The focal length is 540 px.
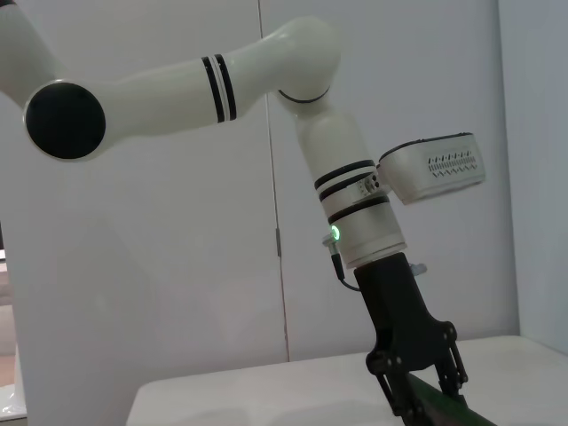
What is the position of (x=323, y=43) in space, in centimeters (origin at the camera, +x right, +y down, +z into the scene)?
(2.8, -14.3, 45.2)

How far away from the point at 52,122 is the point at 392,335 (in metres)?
0.309

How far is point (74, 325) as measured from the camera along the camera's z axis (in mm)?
814

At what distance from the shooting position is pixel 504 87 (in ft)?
2.837

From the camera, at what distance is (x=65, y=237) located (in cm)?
80.1

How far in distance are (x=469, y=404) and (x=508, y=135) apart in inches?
17.31

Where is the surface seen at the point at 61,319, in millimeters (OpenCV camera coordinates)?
(-341, 158, 810)

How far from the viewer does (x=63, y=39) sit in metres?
0.768

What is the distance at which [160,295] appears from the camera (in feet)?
2.725

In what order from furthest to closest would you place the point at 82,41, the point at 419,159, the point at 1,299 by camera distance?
the point at 1,299, the point at 82,41, the point at 419,159

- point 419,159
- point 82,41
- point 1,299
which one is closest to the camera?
point 419,159

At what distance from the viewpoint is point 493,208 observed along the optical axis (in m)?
0.903

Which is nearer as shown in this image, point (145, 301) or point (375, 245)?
point (375, 245)

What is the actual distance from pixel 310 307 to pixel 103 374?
0.333 metres

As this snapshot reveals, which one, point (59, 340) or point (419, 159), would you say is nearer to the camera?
point (419, 159)

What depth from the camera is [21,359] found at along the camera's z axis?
80.5cm

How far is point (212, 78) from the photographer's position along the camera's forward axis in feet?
1.410

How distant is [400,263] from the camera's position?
1.497 ft

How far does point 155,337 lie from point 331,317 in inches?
10.98

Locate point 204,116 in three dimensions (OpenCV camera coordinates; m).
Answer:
(-0.070, -0.080, 0.439)

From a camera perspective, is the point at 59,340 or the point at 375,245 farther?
the point at 59,340

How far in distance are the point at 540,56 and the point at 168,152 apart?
1.816ft

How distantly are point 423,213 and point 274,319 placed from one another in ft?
0.978
